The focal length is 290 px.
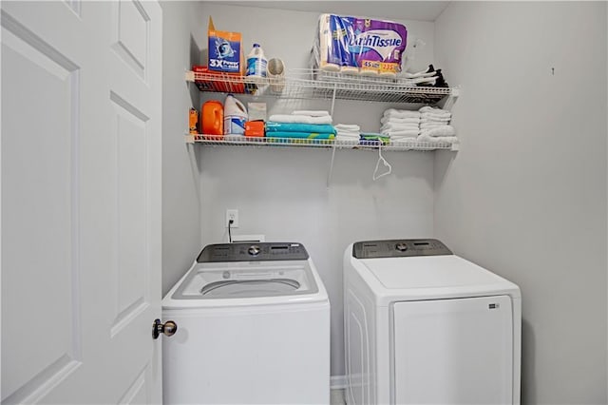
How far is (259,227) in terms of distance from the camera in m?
2.12

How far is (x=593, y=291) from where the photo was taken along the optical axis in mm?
1109

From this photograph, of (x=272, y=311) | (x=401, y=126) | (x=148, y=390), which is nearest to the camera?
(x=148, y=390)

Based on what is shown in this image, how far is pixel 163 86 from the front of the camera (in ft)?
4.37

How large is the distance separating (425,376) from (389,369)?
157 mm

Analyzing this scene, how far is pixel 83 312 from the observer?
63 cm

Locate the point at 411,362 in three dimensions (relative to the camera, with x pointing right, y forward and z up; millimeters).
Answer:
(463, 1247, -688)

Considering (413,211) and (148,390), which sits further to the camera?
(413,211)

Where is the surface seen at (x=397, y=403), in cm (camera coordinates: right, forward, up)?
(40, 124, -86)

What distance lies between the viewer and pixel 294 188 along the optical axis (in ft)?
7.04

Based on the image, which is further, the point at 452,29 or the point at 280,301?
the point at 452,29

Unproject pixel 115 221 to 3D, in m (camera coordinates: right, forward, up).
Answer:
(-0.50, 0.77, -0.05)

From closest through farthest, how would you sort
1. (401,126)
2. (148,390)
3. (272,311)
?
(148,390) → (272,311) → (401,126)

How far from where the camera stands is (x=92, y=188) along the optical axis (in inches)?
25.7

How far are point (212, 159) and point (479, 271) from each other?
70.4 inches

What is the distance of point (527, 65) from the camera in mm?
1391

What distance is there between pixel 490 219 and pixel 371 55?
120 centimetres

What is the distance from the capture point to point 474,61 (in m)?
1.77

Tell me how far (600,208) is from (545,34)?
2.63 feet

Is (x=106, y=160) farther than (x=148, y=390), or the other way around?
(x=148, y=390)

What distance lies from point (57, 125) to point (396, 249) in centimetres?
175

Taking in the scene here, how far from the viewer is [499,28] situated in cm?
156

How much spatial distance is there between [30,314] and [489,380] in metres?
1.62
